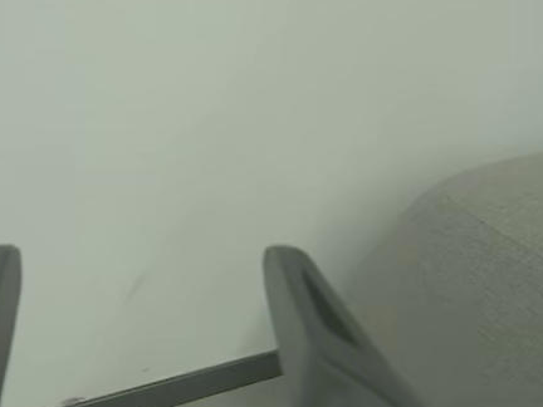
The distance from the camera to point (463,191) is 57.7 centimetres.
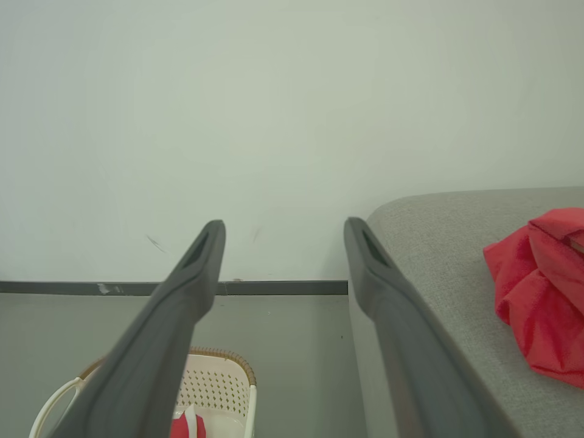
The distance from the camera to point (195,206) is 64.6 centimetres.
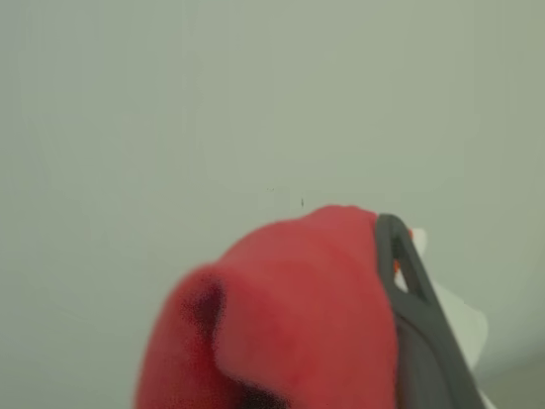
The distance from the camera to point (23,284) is 43.0 centimetres.
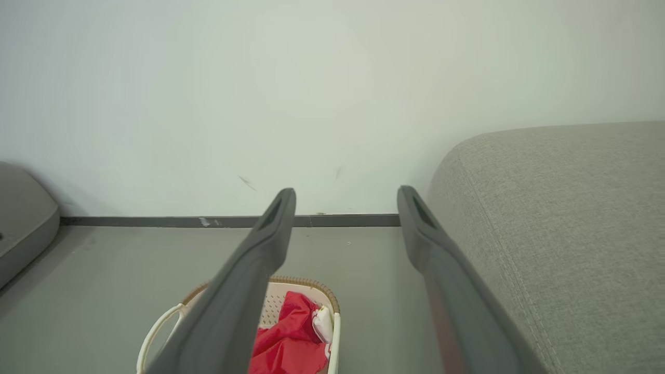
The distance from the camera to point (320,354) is 37.6 centimetres.
